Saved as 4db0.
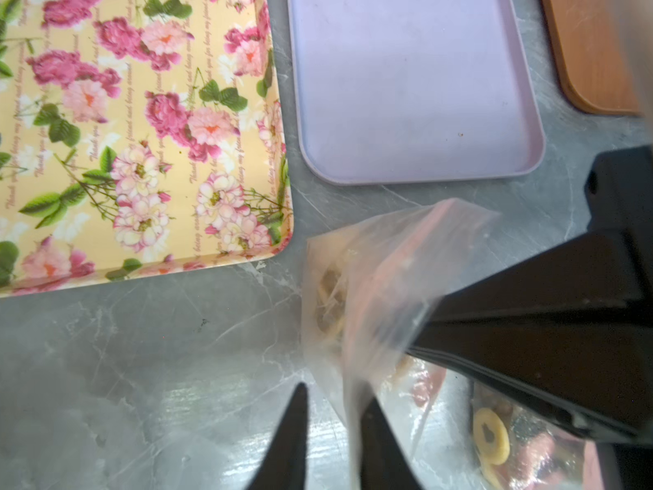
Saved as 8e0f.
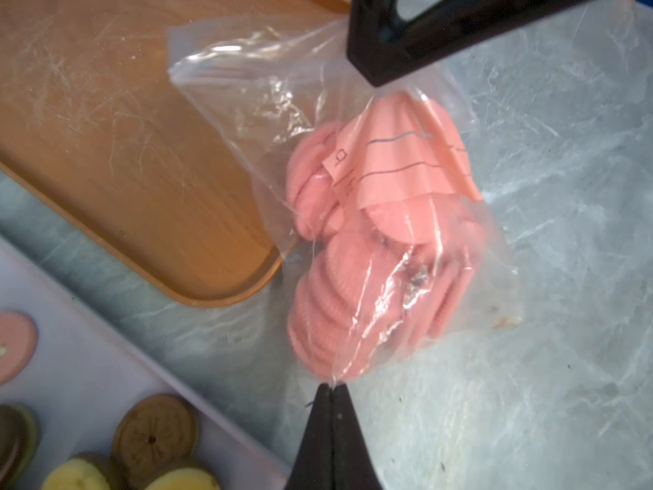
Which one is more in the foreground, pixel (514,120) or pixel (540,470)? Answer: Pixel (540,470)
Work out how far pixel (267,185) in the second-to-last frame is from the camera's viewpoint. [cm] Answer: About 21.6 cm
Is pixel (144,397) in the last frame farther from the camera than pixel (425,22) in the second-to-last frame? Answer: No
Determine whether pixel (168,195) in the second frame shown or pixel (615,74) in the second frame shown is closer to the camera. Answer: Pixel (168,195) in the second frame shown
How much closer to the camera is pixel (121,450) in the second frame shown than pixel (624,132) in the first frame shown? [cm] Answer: 16.5 cm
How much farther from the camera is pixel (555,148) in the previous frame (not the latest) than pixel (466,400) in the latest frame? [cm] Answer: 12.7 cm
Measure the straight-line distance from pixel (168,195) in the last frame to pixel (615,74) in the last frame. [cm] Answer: About 33.8 cm
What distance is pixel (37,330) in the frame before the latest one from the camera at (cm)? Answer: About 18.5 cm
